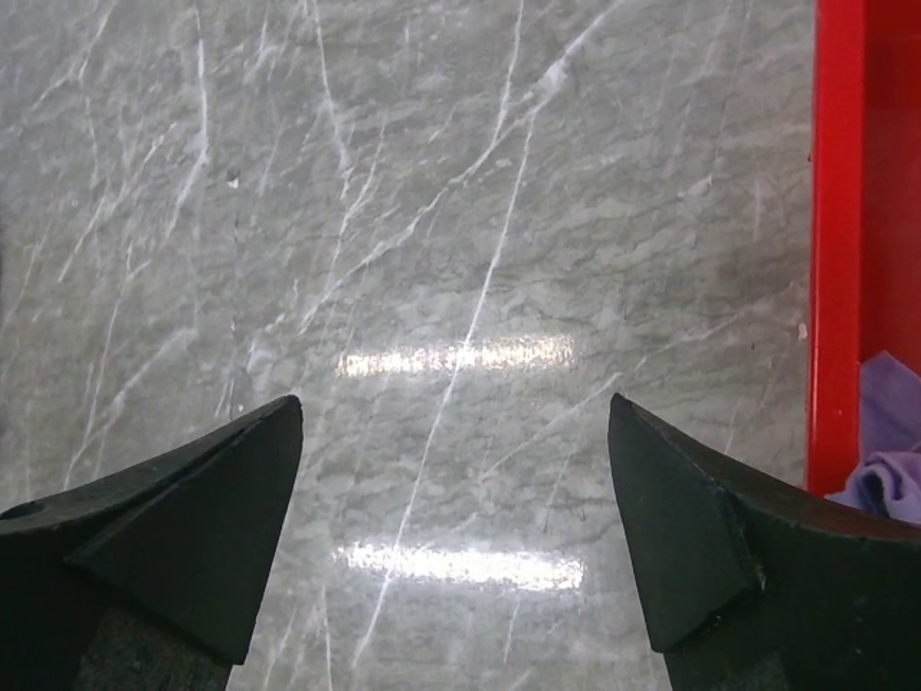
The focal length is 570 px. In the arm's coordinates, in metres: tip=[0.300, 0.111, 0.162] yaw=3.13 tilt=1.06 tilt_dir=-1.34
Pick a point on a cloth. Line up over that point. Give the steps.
Cloth: pixel (884, 482)
Where the gripper would land: (585, 417)
Gap right in the image ≈ 0.107 m
Gap up in the image ≈ -0.020 m
Image right, in the arm's axes = (cos(yaw), sin(yaw)) = (cos(3.13), sin(3.13)) = (-1.000, 0.012)
Image up, in the arm's axes = (-sin(yaw), cos(yaw)) = (-0.012, -1.000)
Move = gap right · image right + gap up · image up = 0.107 · (-1.000, 0.012) + (-0.020) · (-0.012, -1.000) = (-0.107, 0.021) m
Target = tip + move = (0.300, 0.111) + (-0.107, 0.021) = (0.193, 0.132) m
Distance to move = √((-0.107)² + 0.021²) = 0.109 m
Lined up before the move (within 0.02 m)? 0.109 ≥ 0.02, so no
